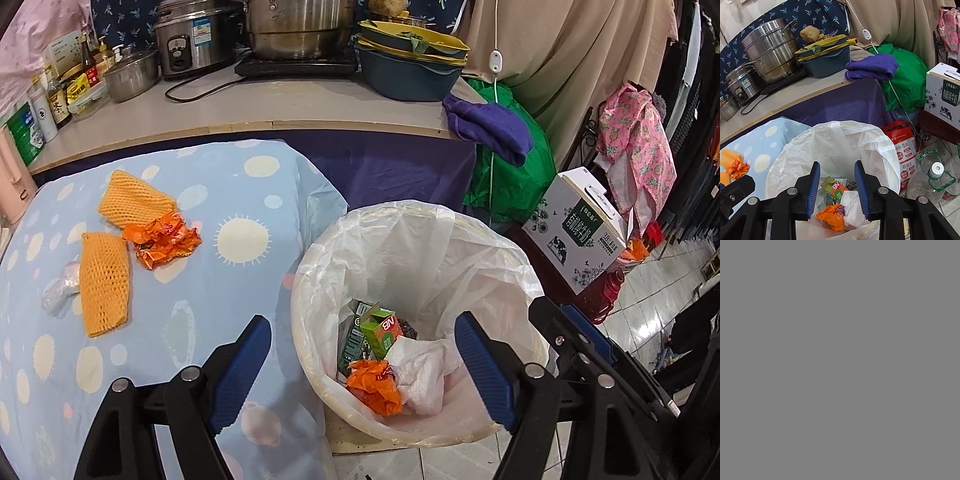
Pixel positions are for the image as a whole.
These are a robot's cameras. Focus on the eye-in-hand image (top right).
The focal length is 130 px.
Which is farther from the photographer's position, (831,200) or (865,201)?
(831,200)

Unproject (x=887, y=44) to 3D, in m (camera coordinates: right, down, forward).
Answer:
(0.311, -0.504, 0.743)

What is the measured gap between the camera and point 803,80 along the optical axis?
61.6cm

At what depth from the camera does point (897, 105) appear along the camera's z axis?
64.1cm

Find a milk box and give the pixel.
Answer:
(951, 97)

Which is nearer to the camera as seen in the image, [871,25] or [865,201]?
[865,201]

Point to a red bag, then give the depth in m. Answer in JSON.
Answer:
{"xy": [903, 145], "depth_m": 0.716}

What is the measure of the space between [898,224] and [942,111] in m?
0.662

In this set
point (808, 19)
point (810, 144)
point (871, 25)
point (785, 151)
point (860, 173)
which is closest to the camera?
point (860, 173)

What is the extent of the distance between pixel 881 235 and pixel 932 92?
657 millimetres

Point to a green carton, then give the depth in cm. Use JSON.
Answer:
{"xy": [835, 187], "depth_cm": 31.9}

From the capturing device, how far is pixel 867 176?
93 millimetres

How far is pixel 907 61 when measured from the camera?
61.1 centimetres

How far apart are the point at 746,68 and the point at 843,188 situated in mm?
886

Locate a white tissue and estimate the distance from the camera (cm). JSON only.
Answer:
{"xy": [852, 204], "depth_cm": 27.5}

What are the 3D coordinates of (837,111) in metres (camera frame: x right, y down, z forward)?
(-0.012, -0.041, 0.627)

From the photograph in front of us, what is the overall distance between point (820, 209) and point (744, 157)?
0.983 ft

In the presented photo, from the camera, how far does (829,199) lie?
342 mm

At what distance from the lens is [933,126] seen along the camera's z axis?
0.572 m

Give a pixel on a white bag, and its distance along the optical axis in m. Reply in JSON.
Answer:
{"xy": [879, 147], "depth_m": 0.207}

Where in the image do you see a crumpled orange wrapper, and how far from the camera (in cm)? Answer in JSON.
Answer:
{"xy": [739, 168], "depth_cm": 28.2}

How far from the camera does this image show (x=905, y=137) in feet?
2.373

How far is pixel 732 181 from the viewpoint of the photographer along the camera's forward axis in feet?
0.953
